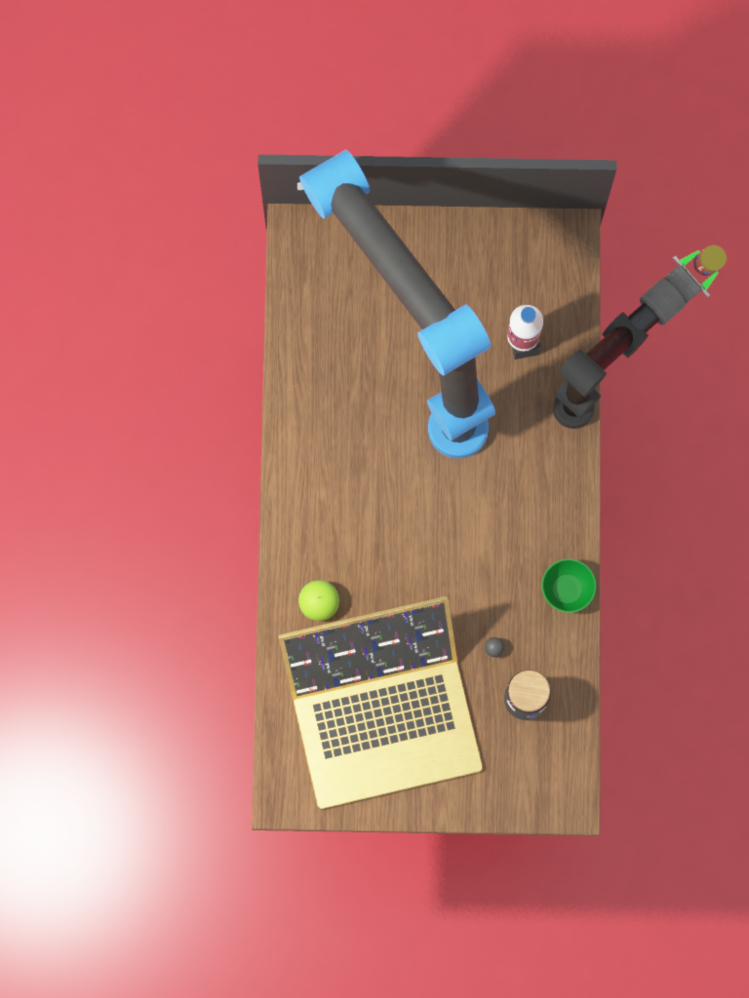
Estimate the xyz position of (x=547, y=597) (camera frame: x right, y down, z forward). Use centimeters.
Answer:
(34.3, 19.6, 528.5)

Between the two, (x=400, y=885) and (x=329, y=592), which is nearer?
(x=329, y=592)

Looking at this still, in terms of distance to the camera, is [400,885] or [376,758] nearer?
[376,758]

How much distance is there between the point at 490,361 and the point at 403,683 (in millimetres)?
683

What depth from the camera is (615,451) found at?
20.625 ft

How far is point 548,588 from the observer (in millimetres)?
5302

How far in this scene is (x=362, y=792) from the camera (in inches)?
205.64

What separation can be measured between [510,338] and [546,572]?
0.470 meters

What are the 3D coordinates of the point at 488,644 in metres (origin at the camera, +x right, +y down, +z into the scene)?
(0.224, 0.287, 5.258)

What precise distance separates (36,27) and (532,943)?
98.32 inches

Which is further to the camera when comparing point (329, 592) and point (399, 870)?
point (399, 870)

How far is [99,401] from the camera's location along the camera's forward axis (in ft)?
20.695

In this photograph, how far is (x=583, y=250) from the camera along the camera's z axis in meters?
5.453

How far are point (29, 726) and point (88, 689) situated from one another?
0.520 ft

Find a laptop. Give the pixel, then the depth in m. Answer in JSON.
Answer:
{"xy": [380, 703], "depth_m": 5.258}

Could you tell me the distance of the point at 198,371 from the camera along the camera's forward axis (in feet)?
20.743

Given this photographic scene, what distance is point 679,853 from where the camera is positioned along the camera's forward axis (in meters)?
6.102

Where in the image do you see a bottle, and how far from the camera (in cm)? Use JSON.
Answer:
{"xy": [525, 327], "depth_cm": 520.7}

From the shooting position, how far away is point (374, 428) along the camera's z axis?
5.379 m
